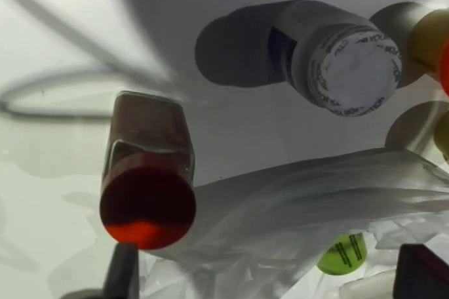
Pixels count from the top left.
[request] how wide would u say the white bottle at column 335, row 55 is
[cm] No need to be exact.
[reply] 4 cm
